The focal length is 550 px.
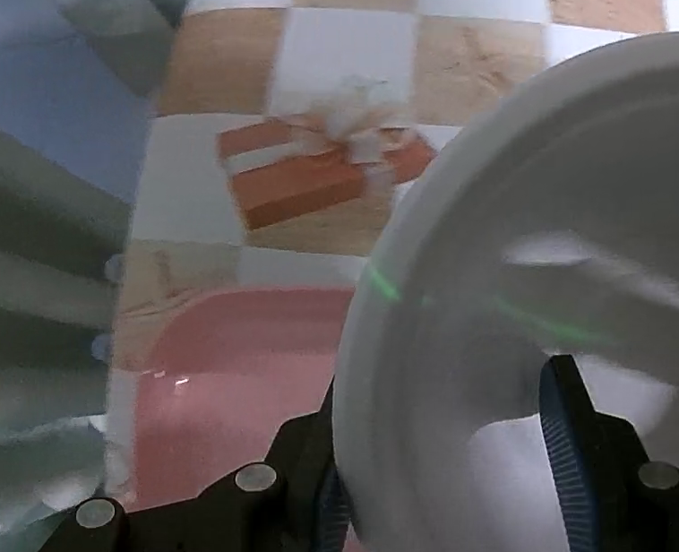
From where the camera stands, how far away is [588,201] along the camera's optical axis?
0.10m

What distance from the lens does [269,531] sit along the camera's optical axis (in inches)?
3.00

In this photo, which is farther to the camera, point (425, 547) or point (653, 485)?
point (425, 547)

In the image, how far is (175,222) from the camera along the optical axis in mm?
246

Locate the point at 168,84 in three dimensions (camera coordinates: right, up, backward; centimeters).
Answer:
(-9.1, 9.4, -26.1)

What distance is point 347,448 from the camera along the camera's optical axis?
90 mm

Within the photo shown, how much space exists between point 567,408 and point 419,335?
3.0 cm

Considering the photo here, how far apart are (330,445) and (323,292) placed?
0.405ft

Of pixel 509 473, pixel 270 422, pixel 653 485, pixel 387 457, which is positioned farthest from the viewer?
pixel 270 422

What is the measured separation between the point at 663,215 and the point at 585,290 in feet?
0.08

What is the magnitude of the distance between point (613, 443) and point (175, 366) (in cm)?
18.3

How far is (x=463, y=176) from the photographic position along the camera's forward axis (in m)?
0.08

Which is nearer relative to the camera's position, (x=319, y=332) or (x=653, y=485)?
(x=653, y=485)

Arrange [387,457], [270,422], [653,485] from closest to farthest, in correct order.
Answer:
[653,485]
[387,457]
[270,422]

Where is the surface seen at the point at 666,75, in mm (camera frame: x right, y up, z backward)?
(55, 34, -77)

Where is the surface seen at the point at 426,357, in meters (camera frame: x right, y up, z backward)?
(0.017, -0.016, -0.106)

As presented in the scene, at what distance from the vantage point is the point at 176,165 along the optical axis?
0.25 m

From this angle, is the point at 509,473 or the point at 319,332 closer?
the point at 509,473

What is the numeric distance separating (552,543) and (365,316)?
71 millimetres

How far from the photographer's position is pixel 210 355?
0.22 metres

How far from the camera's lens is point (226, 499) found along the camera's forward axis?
7.8cm

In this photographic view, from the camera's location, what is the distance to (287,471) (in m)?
0.09

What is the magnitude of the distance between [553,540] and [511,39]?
0.718ft
